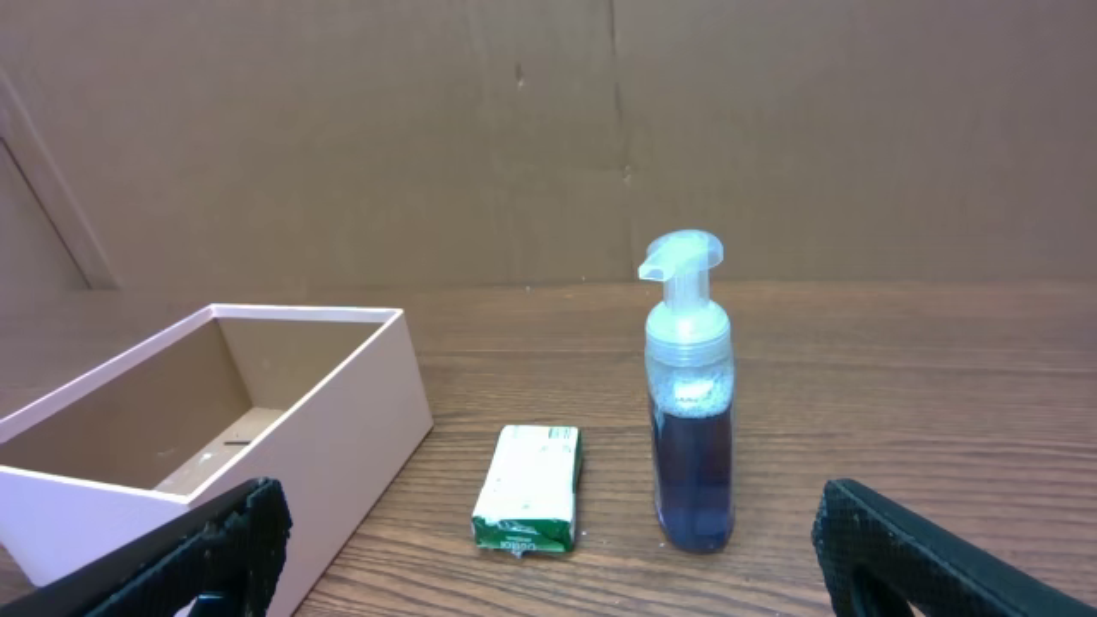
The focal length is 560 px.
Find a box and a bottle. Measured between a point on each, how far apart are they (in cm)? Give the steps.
Box: pixel (268, 391), depth ≈ 48.3 cm
Bottle: pixel (688, 353), depth ≈ 25.6 cm
Gap in the image plane ≈ 31.1 cm
Depth gap = 48.3 - 25.6 = 22.7 cm
Straight-line distance = √(gap in the image plane² + depth gap²) = √(31.1² + 22.7²) = 38.5 cm
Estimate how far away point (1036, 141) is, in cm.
47.9
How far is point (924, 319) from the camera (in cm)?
49.0
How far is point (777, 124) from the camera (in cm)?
52.6
